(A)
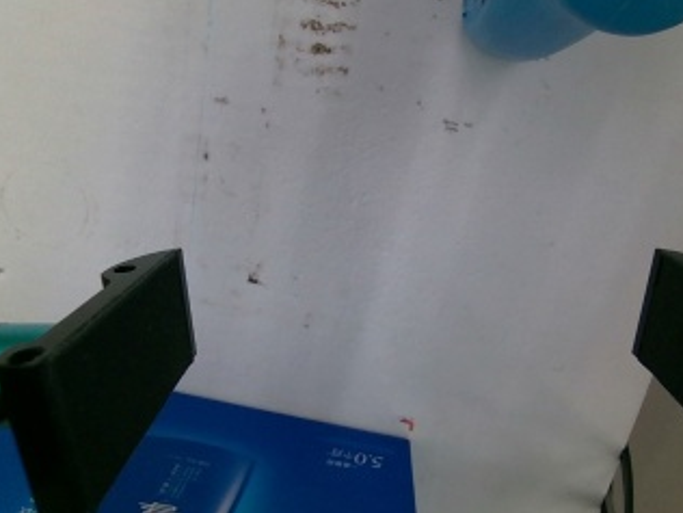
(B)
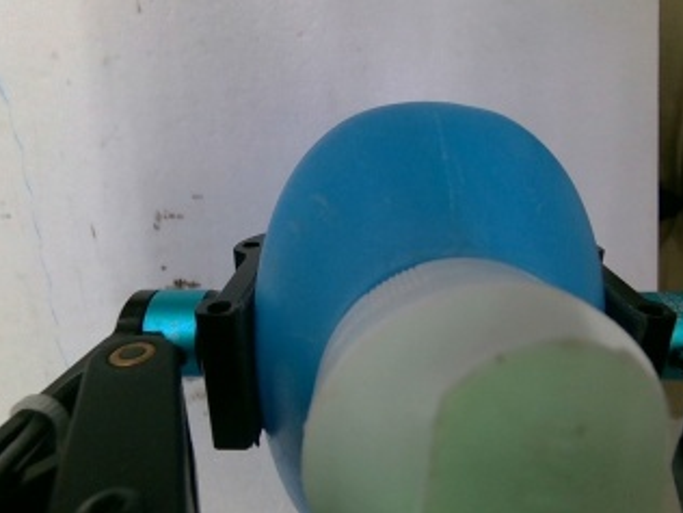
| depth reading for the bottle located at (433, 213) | 8 centimetres |
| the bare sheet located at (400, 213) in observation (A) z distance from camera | 27 centimetres |
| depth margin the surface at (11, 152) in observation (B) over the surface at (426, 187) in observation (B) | 14 centimetres |
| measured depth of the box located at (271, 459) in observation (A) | 26 centimetres |
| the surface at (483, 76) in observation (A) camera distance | 25 centimetres |
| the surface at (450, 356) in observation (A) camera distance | 29 centimetres |
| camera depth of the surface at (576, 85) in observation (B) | 22 centimetres |
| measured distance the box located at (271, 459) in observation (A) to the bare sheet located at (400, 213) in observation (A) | 16 centimetres |
